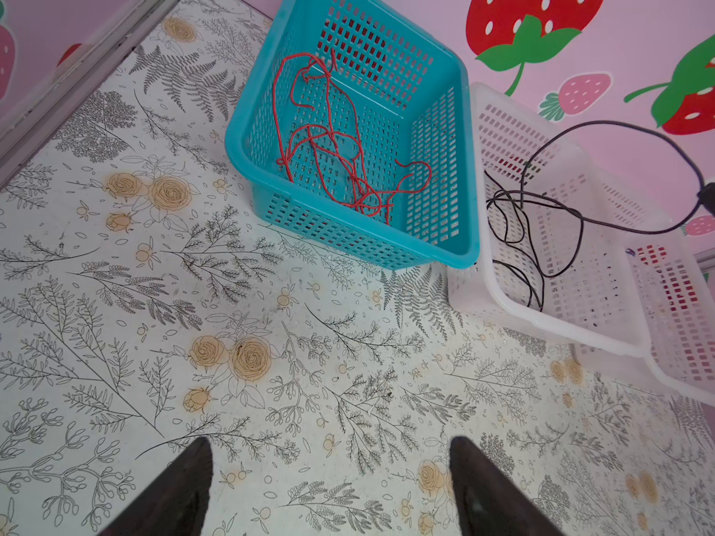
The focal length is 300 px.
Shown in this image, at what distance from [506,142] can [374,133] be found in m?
0.232

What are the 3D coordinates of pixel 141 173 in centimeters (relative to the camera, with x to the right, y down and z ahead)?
(-22.4, -9.1, 29.7)

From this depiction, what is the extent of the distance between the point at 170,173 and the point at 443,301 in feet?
1.194

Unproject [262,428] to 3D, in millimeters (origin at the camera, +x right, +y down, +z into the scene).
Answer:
(-87, 137, 262)

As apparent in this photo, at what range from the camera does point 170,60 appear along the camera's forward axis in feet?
1.197

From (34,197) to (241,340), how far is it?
215mm

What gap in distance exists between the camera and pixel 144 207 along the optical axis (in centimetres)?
28.6

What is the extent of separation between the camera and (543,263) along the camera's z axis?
537mm

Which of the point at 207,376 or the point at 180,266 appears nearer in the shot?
the point at 207,376

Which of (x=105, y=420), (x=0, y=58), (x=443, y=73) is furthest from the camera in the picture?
(x=443, y=73)

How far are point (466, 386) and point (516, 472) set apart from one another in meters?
0.109

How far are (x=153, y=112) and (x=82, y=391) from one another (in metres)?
0.279

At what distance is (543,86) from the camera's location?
541mm

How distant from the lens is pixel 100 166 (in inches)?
11.04

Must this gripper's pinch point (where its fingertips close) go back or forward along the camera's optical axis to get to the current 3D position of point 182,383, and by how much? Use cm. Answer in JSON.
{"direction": "forward", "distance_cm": 15.5}

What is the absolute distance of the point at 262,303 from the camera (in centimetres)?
30.4

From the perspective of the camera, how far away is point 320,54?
46.3 cm

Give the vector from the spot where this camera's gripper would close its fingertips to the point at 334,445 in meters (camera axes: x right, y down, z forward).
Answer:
(-0.015, 0.107, 0.194)

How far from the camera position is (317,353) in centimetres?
31.1

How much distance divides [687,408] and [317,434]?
2.426 feet

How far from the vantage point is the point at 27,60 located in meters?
0.294

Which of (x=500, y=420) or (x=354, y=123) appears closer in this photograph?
(x=500, y=420)

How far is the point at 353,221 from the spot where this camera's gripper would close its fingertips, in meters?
0.194

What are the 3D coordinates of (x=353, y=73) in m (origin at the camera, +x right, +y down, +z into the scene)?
(-0.009, -0.284, 0.483)

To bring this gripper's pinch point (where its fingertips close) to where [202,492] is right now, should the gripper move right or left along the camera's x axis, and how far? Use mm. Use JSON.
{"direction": "left", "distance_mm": 35}

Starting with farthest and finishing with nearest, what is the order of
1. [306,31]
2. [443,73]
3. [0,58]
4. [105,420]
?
[443,73]
[306,31]
[0,58]
[105,420]

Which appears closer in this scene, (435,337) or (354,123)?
(435,337)
